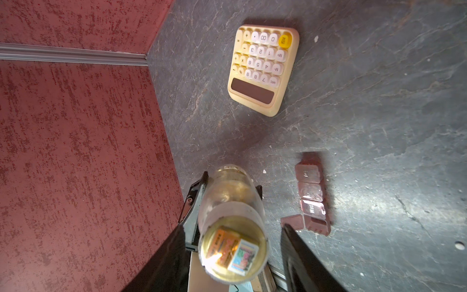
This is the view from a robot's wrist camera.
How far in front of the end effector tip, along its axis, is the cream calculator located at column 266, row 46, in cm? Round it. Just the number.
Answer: 25
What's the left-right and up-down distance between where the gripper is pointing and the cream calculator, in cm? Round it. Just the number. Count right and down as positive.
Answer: (6, -10)
